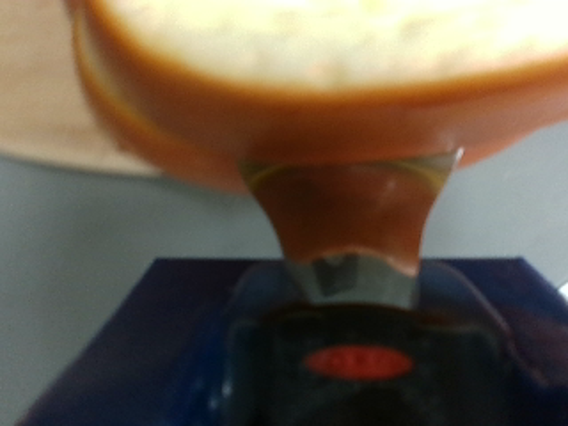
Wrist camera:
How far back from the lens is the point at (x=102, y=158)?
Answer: It's roughly 11.1 cm from the lens.
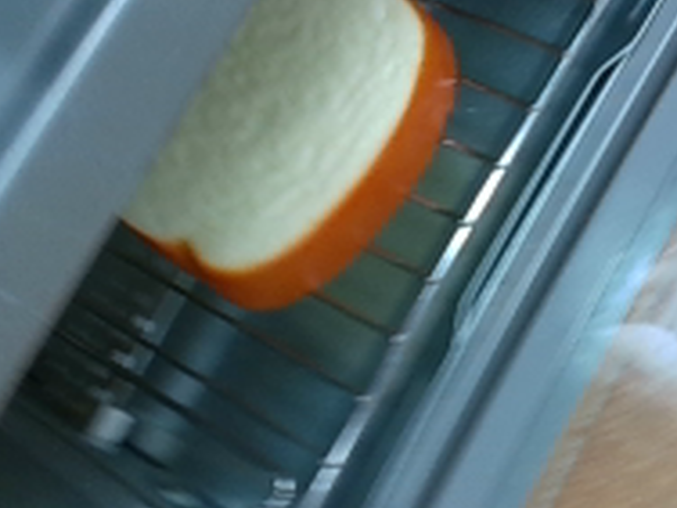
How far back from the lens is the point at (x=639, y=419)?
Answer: It's roughly 38.2 cm from the lens.
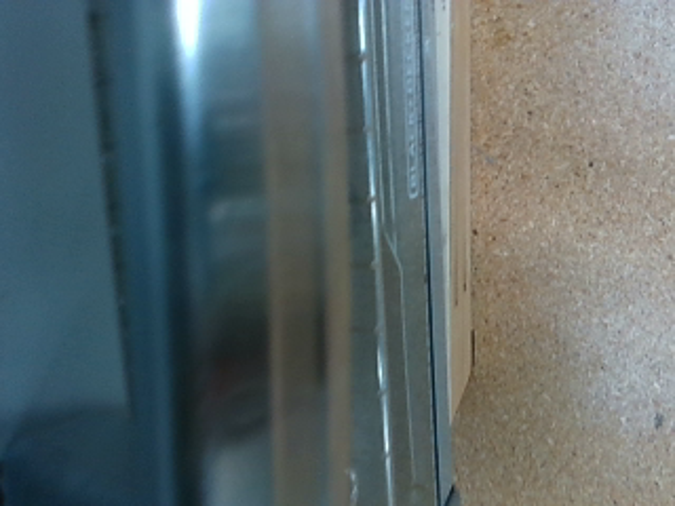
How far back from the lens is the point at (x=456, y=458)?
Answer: It's roughly 32.0 cm from the lens.
